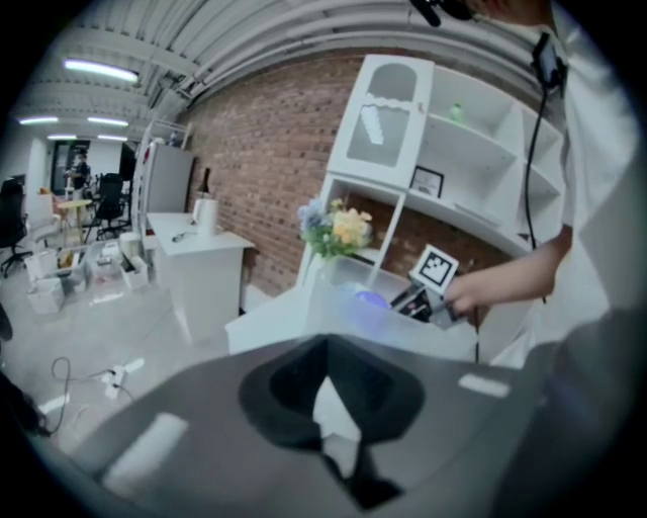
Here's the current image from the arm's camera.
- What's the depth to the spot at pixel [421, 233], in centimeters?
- 70.9 cm
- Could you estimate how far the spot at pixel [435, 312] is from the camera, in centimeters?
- 23.8 cm
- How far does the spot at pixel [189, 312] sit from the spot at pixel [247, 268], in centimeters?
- 58.3 cm
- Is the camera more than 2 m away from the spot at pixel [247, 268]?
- no
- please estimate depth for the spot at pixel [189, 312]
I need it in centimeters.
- 77.7 cm
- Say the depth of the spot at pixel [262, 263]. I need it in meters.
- 1.162 m
